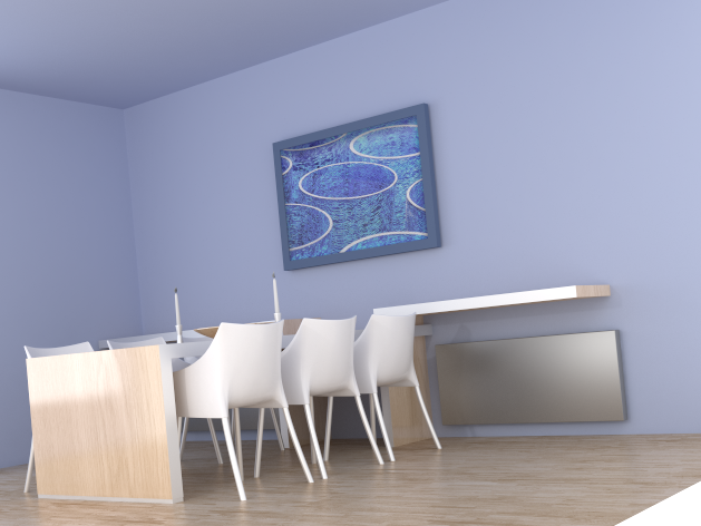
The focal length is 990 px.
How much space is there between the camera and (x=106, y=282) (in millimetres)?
7651

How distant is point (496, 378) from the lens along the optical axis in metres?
5.93

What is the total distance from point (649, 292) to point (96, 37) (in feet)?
12.0

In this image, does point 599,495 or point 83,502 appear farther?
point 83,502

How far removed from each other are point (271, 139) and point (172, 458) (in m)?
3.25

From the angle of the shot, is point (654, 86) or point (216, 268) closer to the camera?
point (654, 86)

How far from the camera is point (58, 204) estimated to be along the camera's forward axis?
738 cm

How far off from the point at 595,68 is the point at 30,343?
4.25 meters

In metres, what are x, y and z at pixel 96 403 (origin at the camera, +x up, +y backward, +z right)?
(-0.68, -4.66, -1.22)

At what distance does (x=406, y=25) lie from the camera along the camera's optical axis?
21.1ft

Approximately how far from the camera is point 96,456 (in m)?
4.66

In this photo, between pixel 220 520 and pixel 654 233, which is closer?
pixel 220 520

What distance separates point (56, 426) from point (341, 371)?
4.81ft

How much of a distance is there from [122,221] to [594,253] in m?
3.89

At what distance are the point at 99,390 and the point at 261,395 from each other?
78 centimetres

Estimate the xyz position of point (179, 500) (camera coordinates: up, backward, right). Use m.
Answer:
(-1.08, -4.39, -0.77)

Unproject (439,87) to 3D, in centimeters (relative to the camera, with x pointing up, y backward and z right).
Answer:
(109, -628, 55)

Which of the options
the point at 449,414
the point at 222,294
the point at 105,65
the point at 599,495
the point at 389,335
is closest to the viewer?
the point at 599,495

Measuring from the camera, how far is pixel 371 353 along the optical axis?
5.37 metres

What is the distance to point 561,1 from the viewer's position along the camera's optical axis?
5.82 meters

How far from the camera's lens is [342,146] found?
6639 millimetres

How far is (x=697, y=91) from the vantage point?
17.6 feet

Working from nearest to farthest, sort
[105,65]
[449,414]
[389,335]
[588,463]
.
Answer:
[588,463]
[389,335]
[449,414]
[105,65]
